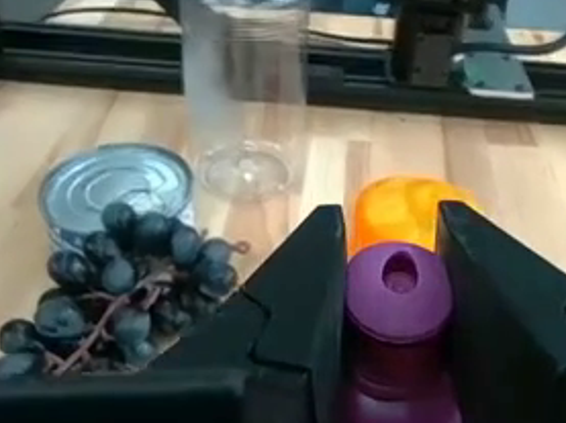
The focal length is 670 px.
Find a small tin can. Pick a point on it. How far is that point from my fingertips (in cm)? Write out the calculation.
Where the fingertips would meet: at (405, 239), depth ≈ 10.9 cm
Small tin can: at (123, 172), depth ≈ 38.9 cm
Ahead = object depth − fingertip depth = 38.9 − 10.9 = 28.0 cm
Right of the fingertips ≈ -13.7 cm
Down from the fingertips ≈ 0.9 cm
Straight-line distance = √(ahead² + right² + down²) = √(28.0² + (-13.7)² + 0.9²) = 31.2 cm
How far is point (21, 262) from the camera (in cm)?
36.8
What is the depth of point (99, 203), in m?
0.364
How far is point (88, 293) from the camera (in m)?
0.311
